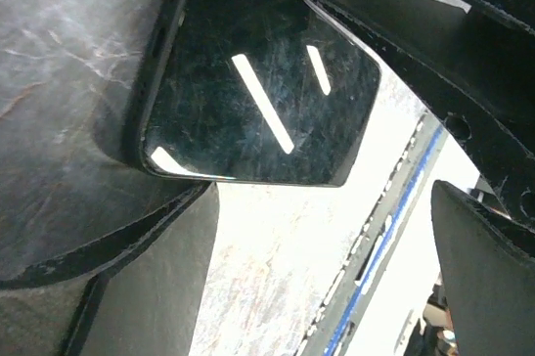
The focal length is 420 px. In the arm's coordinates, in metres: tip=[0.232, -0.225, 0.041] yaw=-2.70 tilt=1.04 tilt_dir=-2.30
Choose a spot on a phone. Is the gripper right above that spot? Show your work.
Phone: at (257, 81)
Going straight down, the gripper lands at: (260, 163)
Gap right in the picture ≈ 0.002 m
Gap up in the picture ≈ 0.033 m
Picture right, in the arm's axes = (cos(yaw), sin(yaw)) = (cos(-2.70), sin(-2.70)) = (-0.904, -0.427)
Picture up, in the arm's axes = (-sin(yaw), cos(yaw)) = (0.427, -0.904)
Move = gap right × picture right + gap up × picture up = 0.002 × (-0.904, -0.427) + 0.033 × (0.427, -0.904) = (0.012, -0.031) m
New position = tip + move = (0.232, -0.225) + (0.012, -0.031) = (0.244, -0.256) m
Length of the move = √(0.012² + (-0.031)²) = 0.033 m
Lined up (within 0.02 m)? 0.033 ≥ 0.02, so no
